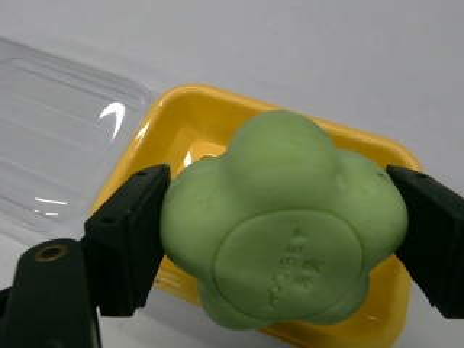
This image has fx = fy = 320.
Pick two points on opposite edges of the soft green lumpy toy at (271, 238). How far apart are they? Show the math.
Real size ≈ 5.4 cm
Edge pixels: (200, 293), (370, 163)
Apparent size = sqrt((370 - 200)^2 + (293 - 163)^2) = 214 px
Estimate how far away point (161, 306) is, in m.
0.148
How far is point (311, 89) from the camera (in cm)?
19.8
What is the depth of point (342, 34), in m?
0.217
